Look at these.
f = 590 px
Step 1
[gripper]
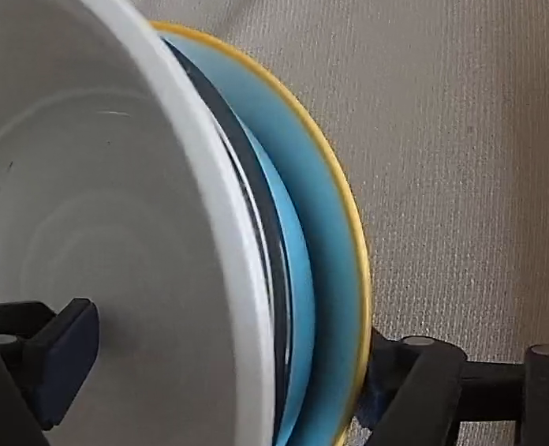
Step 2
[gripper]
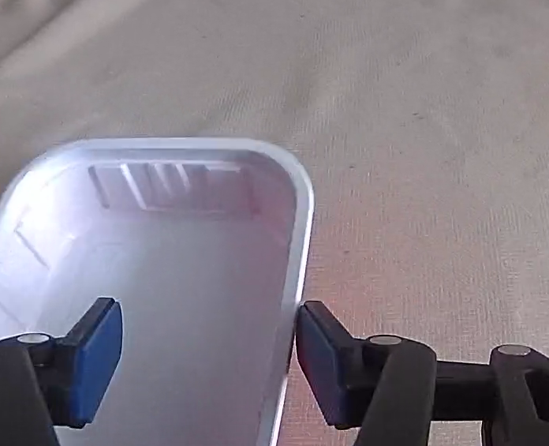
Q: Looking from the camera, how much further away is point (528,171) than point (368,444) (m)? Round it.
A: around 0.18 meters
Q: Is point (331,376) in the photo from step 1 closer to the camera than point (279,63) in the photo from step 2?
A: yes
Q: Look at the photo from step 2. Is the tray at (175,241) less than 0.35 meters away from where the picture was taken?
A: yes
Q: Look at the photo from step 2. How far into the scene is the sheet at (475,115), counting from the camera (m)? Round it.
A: around 0.27 meters
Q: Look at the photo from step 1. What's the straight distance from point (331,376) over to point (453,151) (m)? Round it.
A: around 0.09 meters
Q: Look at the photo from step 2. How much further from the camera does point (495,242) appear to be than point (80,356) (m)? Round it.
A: around 0.12 meters
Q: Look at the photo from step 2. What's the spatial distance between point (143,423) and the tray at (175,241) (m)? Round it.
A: around 0.06 meters
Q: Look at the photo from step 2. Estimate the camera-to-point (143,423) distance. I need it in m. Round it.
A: around 0.16 meters
